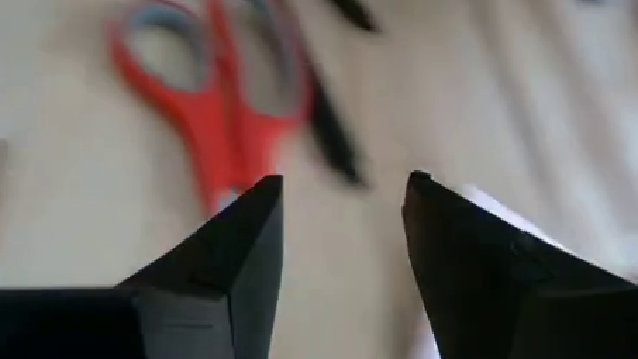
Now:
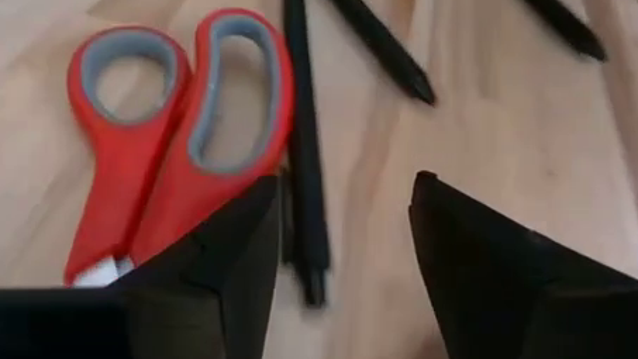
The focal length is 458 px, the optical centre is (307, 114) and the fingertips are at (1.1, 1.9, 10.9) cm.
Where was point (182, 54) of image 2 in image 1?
[198, 20]
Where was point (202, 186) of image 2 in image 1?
[268, 127]
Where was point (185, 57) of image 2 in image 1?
[202, 22]
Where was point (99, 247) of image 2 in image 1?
[220, 183]
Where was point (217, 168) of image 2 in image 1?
[270, 112]
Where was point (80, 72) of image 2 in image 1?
[129, 50]
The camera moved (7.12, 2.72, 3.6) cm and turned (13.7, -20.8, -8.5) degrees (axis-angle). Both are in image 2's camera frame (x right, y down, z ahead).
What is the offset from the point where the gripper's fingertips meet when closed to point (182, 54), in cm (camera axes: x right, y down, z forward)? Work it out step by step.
Match in image 1: (198, 20)
Lens distortion: small
Without the rotation = (198, 20) rotated by (-13.7, 20.8, 8.5) degrees = (374, 130)
Shift in x = 374 - 182 = 192 px
Pixels from centre = 374 - 307 = 67 px
Depth = (focal length · move right - pixels from centre · move ahead) / shift = (458 · 7.12 - 67 · 3.6) / 192 = (3260.96 - 241.2) / 192 = 3019.76 / 192 = 15.7 cm
Right of the camera = (x - centre x) · depth / focal length = (182 - 307) · 15.7 / 458 = -4.3 cm
Down from the camera = (y - centre y) · depth / focal length = (54 - 114) · 15.7 / 458 = -2.1 cm
From the fingertips = (right, down, depth) - fingertips = (-4.3, -2.1, 15.7) - (1.1, 1.9, 10.9) = (-5.4, -4.0, 4.8) cm
Is that point where the fingertips would close? no
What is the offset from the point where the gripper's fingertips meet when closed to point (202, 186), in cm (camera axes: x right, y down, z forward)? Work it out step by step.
Match in image 1: (268, 127)
Lens distortion: small
Without the rotation = (268, 127) rotated by (-13.7, 20.8, 8.5) degrees = (429, 250)
Shift in x = 429 - 202 = 227 px
Pixels from centre = 429 - 307 = 122 px
Depth = (focal length · move right - pixels from centre · move ahead) / shift = (458 · 7.12 - 122 · 3.6) / 227 = (3260.96 - 439.2) / 227 = 2821.76 / 227 = 12.4 cm
Right of the camera = (x - centre x) · depth / focal length = (202 - 307) · 12.4 / 458 = -2.8 cm
Down from the camera = (y - centre y) · depth / focal length = (186 - 114) · 12.4 / 458 = 1.9 cm
From the fingertips = (right, down, depth) - fingertips = (-2.8, 1.9, 12.4) - (1.1, 1.9, 10.9) = (-3.9, 0.0, 1.5) cm
Is that point where the fingertips would close? maybe
